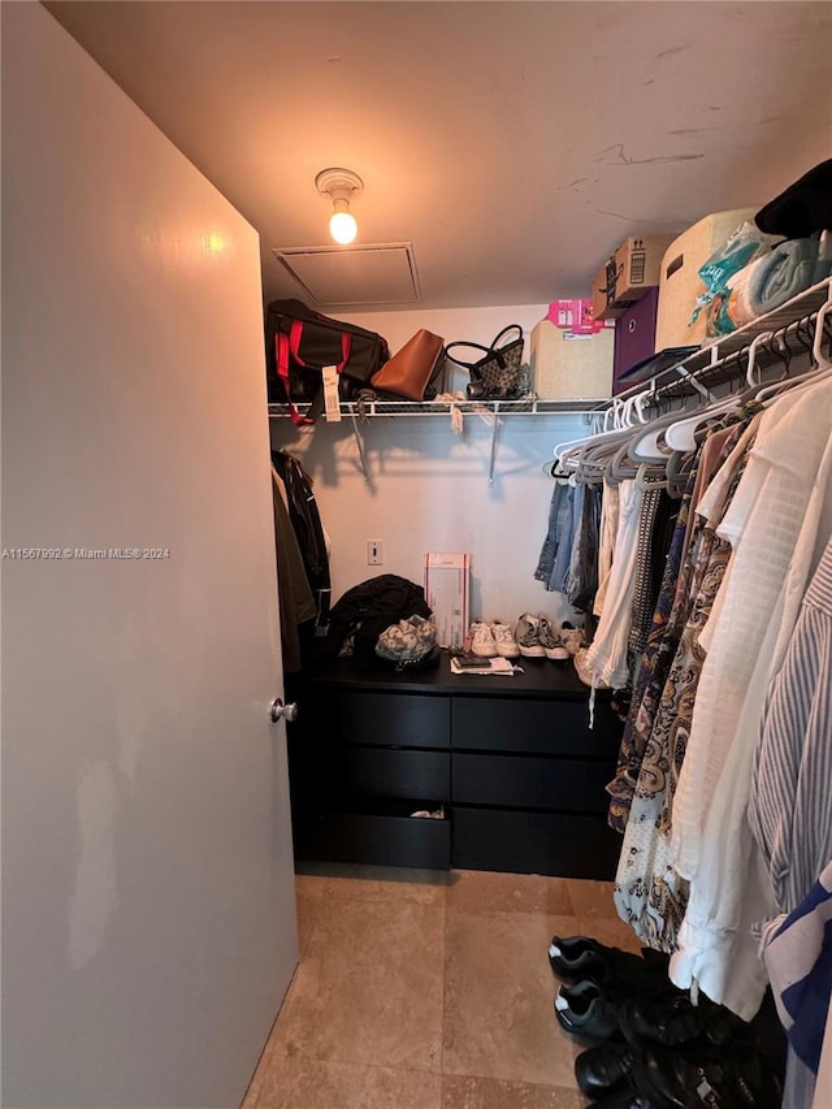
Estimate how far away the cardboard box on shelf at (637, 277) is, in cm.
144.5
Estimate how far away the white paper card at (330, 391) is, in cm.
185.7
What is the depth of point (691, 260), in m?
1.254
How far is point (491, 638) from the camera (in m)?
1.990
